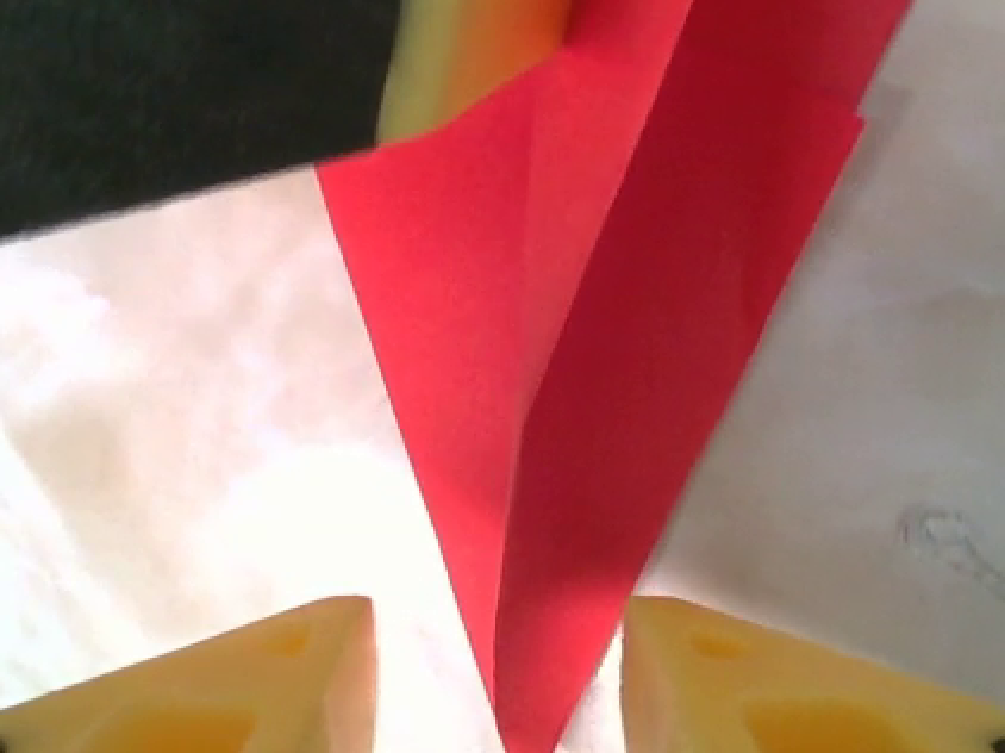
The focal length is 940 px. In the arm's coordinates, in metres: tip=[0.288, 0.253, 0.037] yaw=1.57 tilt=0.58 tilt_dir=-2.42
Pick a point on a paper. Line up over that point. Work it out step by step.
Paper: pixel (615, 375)
Spot straight below the gripper: (580, 565)
Gap right in the picture ≈ 0.005 m
Gap up in the picture ≈ 0.024 m
Picture right, in the arm's axes = (cos(yaw), sin(yaw)) = (cos(1.57), sin(1.57)) = (0.001, 1.000)
Picture up, in the arm's axes = (-sin(yaw), cos(yaw)) = (-1.000, 0.001)
Move = gap right × picture right + gap up × picture up = 0.005 × (0.001, 1.000) + 0.024 × (-1.000, 0.001) = (-0.024, 0.005) m
Target = tip + move = (0.288, 0.253) + (-0.024, 0.005) = (0.264, 0.258) m
Distance to move = √((-0.024)² + 0.005²) = 0.025 m
Lined up already (within 0.02 m)? 0.025 ≥ 0.02, so no
